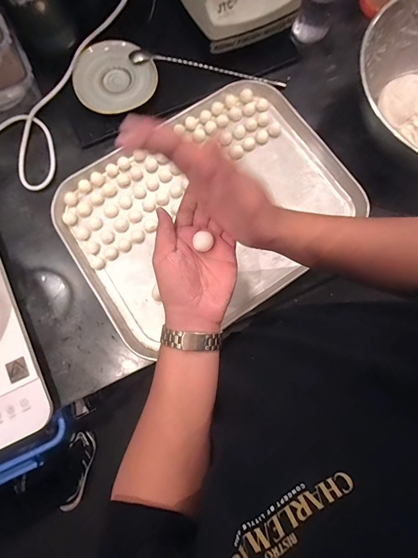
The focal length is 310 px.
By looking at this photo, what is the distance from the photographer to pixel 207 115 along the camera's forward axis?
56.2cm

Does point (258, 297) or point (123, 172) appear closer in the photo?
point (258, 297)

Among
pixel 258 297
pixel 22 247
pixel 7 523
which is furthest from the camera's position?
pixel 7 523

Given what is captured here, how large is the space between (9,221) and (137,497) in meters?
0.481

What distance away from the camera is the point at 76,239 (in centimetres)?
52.7

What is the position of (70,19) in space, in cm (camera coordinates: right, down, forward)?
(-24.2, -45.3, 54.0)

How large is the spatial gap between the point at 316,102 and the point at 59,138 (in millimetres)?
497

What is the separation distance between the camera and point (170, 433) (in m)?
0.309

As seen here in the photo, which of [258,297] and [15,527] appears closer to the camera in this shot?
[258,297]

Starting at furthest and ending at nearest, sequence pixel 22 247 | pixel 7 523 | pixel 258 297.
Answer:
pixel 7 523 → pixel 22 247 → pixel 258 297

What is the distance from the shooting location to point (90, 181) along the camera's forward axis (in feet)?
1.760

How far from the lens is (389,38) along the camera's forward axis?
1.757ft

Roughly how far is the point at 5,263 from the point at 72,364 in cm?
20.7

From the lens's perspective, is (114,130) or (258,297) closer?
(258,297)

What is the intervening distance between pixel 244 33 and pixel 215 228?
1.347ft

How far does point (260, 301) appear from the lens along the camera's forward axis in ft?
1.559

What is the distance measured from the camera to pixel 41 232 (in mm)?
536

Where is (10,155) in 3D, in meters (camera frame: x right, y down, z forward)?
(-0.358, -0.222, 0.555)

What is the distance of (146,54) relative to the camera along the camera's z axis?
1.855ft

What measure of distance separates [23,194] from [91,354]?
0.307m

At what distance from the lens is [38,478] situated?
4.061 ft

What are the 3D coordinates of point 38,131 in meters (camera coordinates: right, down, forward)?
(-0.307, -0.267, 0.558)

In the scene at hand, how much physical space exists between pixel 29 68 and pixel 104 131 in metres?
0.151
